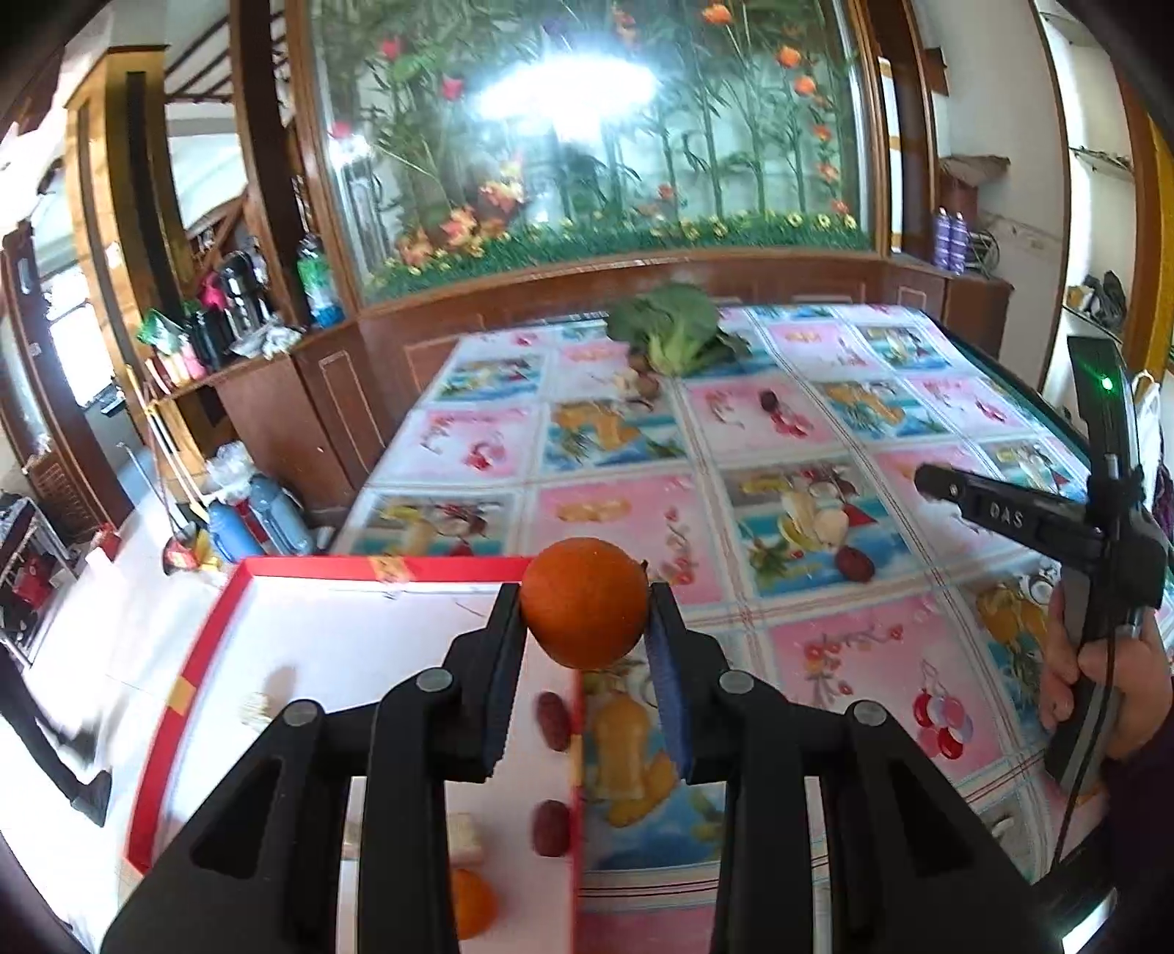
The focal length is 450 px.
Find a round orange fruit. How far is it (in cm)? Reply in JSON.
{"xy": [585, 594], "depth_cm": 9.9}
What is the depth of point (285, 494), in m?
1.35
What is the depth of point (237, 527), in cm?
125.9
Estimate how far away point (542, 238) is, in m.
1.23
